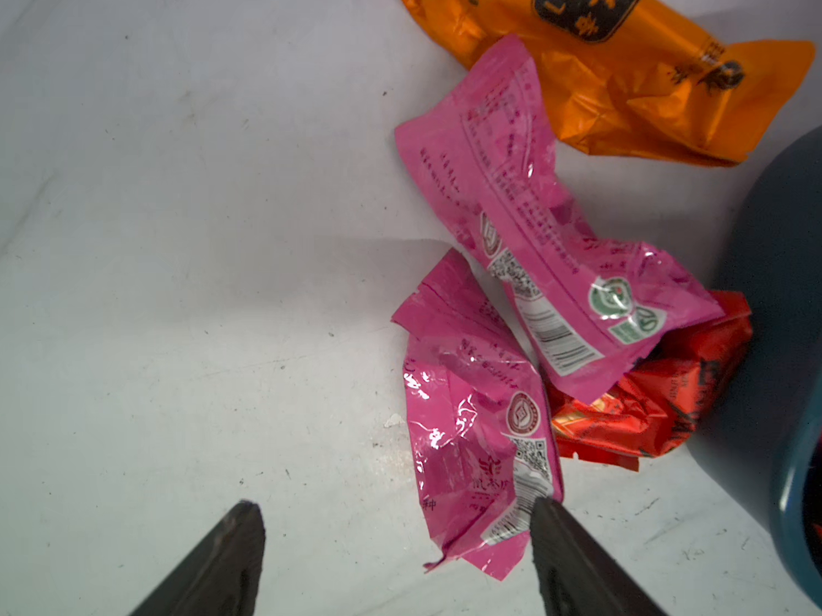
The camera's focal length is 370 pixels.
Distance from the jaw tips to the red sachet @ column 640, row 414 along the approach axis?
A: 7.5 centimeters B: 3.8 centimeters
B
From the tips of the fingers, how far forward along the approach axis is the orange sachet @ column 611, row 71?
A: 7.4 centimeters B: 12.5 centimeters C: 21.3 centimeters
A
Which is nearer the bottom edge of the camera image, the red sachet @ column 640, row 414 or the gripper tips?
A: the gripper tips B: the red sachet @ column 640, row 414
A
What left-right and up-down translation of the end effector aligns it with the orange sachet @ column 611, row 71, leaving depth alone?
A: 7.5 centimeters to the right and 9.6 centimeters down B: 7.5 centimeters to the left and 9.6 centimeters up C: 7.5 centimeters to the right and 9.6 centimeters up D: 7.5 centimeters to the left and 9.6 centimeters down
C
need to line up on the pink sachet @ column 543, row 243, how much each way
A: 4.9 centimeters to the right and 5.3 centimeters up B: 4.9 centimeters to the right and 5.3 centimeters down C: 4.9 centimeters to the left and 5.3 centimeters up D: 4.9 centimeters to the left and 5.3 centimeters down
A
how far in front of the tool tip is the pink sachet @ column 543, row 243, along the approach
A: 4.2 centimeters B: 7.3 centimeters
A
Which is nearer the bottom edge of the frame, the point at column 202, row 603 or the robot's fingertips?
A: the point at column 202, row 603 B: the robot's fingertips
A
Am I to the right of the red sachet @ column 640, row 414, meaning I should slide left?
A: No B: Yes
A
